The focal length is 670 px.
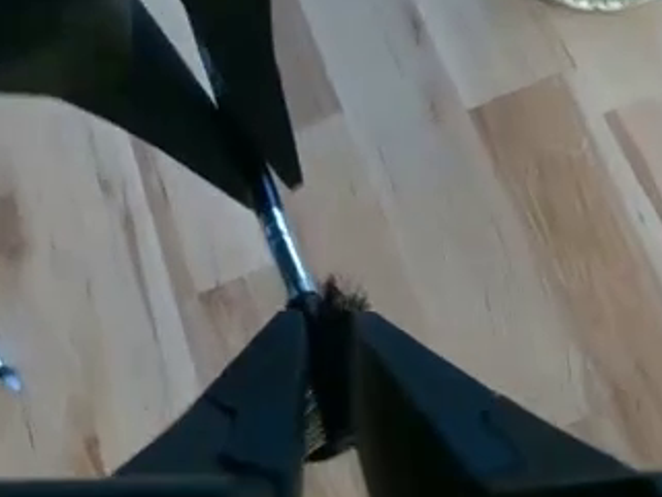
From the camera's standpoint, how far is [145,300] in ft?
0.86

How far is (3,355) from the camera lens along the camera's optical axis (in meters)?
0.26

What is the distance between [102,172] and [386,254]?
125 mm

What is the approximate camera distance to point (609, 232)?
24.4 cm

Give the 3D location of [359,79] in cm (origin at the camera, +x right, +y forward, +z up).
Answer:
(1.1, 27.1, 6.9)

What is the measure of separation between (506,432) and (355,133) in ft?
0.68

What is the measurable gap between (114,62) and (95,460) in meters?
0.18

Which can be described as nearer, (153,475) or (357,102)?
(153,475)

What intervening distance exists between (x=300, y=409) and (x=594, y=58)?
0.23m

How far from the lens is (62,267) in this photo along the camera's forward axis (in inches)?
10.59

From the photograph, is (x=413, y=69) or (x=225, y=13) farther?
(x=413, y=69)

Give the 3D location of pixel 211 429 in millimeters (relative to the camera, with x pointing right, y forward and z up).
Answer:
(-12, 66, -18)

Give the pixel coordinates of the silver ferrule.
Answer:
[285, 252]

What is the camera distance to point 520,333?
0.24 meters

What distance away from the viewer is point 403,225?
0.25 meters

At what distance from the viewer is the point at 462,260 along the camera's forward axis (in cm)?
24.8

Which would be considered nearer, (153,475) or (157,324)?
(153,475)

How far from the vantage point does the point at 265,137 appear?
144 millimetres
